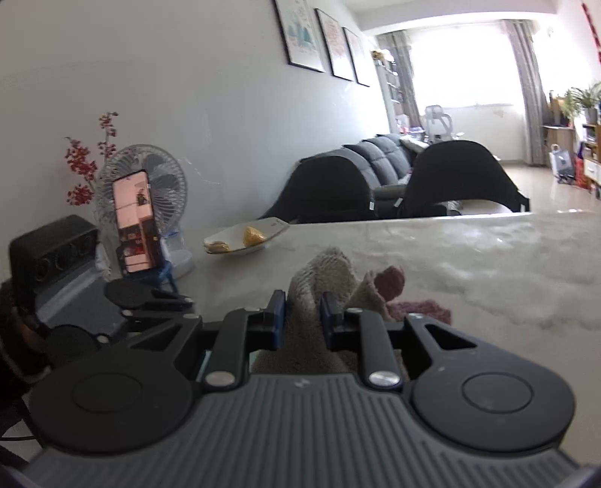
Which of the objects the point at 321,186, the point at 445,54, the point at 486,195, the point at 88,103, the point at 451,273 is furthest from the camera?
the point at 445,54

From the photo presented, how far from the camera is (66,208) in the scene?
1.592 ft

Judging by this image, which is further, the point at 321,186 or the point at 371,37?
the point at 371,37

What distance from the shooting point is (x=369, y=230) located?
505 mm

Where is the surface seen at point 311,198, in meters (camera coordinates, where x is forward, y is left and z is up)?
(1.176, -0.040, 0.149)

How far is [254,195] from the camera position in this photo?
1.25 meters

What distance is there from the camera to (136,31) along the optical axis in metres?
0.65

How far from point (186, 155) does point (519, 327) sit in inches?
40.11

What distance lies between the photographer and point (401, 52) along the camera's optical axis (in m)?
3.85

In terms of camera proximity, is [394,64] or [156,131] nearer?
[156,131]

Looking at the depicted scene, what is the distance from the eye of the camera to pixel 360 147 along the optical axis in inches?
81.07

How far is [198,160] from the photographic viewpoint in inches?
38.04

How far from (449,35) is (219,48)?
446.8cm

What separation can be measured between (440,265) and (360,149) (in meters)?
1.87

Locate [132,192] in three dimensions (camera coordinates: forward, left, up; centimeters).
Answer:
(37.9, 27.0, 6.5)

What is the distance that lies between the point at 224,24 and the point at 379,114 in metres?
2.74

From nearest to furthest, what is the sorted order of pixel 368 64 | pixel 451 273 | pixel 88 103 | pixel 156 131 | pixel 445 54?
pixel 451 273 < pixel 88 103 < pixel 156 131 < pixel 368 64 < pixel 445 54

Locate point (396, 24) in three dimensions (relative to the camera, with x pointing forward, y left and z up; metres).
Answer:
(2.903, -1.308, 2.902)

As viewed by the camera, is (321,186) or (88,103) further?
(321,186)

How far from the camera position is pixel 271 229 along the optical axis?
0.58 meters

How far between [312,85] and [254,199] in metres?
1.05

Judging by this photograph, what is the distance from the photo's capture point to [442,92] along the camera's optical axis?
3.89 metres

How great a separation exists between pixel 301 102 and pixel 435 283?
159.7 centimetres
